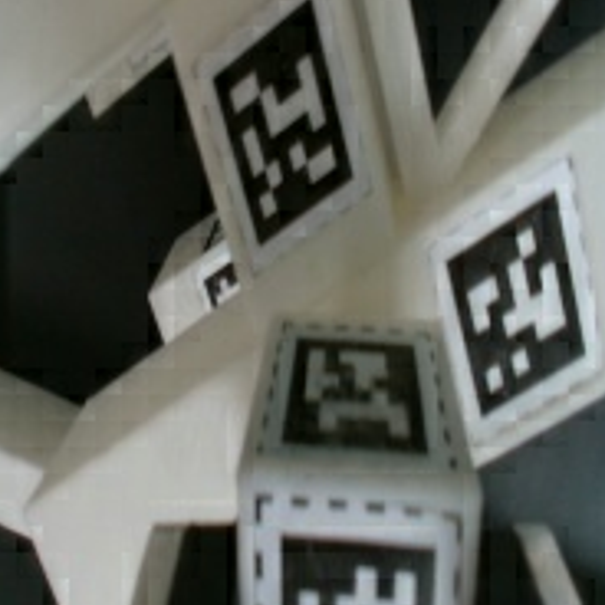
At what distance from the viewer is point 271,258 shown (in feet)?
0.36

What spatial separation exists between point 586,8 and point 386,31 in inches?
4.29

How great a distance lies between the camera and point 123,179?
8.27 inches

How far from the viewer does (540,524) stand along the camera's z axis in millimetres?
216

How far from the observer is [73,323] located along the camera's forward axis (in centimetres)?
22.7

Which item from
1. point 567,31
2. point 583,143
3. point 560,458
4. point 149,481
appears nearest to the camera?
point 583,143

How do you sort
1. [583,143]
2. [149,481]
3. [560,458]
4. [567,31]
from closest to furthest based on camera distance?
[583,143] → [149,481] → [567,31] → [560,458]

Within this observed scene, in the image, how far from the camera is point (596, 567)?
8.52 inches

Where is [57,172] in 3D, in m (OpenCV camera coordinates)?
(-0.100, -0.030, 0.214)

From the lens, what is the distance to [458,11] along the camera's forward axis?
7.06 inches

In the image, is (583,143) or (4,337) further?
(4,337)

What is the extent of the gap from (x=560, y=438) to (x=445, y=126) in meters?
0.13

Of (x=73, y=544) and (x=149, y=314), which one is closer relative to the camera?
(x=73, y=544)

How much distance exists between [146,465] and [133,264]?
106 millimetres

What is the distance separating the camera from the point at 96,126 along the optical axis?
20.7 cm

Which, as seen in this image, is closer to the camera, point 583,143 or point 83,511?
point 583,143

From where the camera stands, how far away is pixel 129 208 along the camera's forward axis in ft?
0.70

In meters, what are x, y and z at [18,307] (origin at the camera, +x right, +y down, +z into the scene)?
(-0.124, 0.001, 0.229)

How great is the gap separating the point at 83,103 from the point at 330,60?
14.0cm

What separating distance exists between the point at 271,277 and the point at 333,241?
0.01 meters

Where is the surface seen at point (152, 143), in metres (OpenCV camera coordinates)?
(-0.059, -0.035, 0.205)

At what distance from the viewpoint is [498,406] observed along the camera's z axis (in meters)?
0.11
